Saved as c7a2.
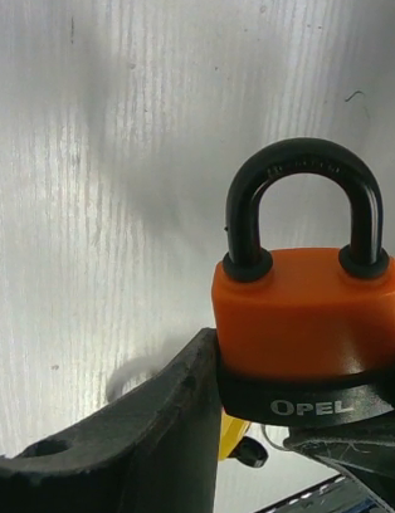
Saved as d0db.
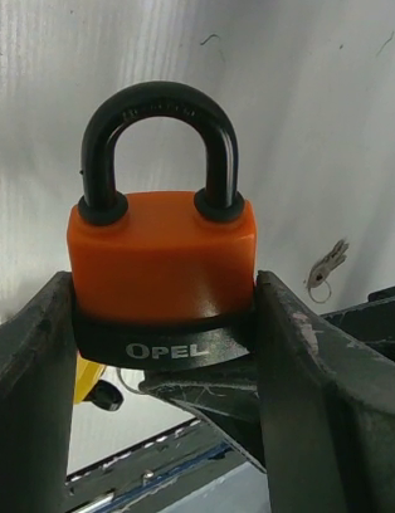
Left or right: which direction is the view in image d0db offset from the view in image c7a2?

right

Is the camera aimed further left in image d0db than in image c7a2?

no

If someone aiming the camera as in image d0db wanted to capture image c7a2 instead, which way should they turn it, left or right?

left

